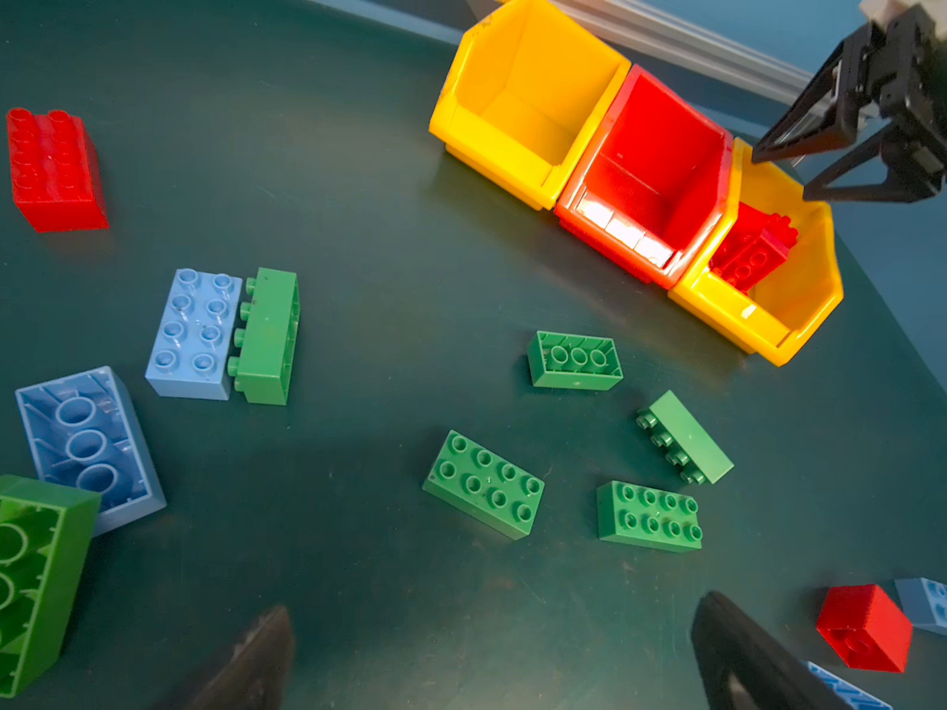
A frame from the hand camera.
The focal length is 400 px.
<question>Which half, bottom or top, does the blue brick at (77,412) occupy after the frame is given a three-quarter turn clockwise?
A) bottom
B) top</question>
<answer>A)</answer>
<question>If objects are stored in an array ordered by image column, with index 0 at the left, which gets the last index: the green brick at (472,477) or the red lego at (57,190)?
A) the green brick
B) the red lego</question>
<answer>A)</answer>
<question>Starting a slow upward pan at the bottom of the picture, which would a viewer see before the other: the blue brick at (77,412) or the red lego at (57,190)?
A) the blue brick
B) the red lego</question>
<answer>A)</answer>
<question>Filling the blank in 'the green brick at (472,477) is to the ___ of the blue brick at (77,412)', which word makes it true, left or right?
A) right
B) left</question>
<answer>A)</answer>
